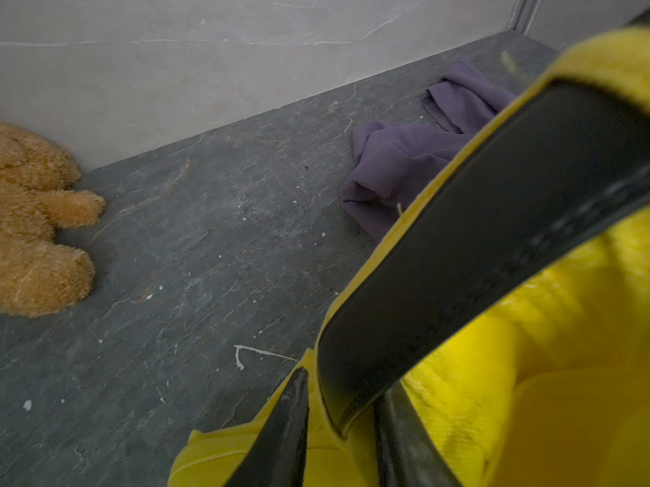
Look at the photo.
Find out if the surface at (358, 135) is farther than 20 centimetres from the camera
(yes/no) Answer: Yes
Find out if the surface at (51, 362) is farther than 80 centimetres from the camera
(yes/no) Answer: No
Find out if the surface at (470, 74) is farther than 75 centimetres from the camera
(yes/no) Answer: No
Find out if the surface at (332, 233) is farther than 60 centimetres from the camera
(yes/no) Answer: No
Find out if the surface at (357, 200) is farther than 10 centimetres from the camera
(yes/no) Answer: Yes
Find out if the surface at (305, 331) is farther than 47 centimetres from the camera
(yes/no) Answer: No
